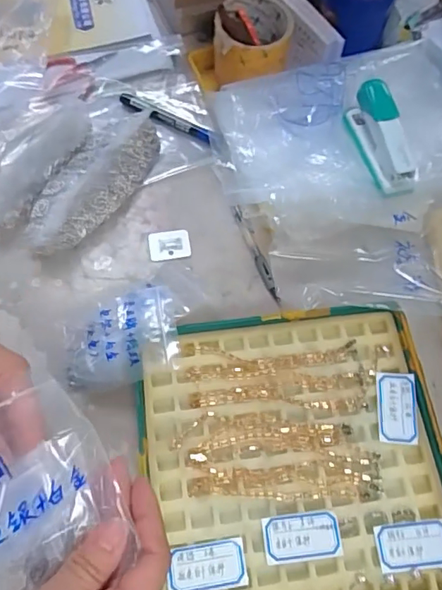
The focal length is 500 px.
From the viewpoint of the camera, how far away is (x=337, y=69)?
56.3cm

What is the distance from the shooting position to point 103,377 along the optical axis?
0.478 m

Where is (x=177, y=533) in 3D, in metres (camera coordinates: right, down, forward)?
(-0.037, 0.204, 0.432)

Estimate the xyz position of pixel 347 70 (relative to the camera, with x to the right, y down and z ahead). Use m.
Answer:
(0.145, -0.256, 0.566)

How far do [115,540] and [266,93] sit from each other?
469 millimetres

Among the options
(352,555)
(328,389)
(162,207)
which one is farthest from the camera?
(162,207)

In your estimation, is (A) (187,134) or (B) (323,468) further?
(A) (187,134)

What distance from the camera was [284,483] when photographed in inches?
17.62

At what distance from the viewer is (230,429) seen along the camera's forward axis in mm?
463

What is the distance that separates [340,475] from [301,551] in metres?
0.072

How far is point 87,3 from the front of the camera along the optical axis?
71.3 cm

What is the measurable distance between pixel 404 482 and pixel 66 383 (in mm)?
332

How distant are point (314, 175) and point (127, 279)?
0.741 ft

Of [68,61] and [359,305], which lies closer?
[359,305]

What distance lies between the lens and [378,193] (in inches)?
20.57

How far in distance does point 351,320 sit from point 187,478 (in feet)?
0.733

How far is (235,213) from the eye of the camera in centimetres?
57.1

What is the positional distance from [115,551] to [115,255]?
0.363m

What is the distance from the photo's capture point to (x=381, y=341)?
0.501 meters

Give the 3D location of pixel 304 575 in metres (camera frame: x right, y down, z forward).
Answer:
(0.070, 0.237, 0.425)

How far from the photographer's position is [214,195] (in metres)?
0.577

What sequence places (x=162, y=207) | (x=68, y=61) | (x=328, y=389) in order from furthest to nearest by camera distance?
(x=68, y=61)
(x=162, y=207)
(x=328, y=389)

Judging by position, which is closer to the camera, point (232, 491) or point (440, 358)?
point (232, 491)
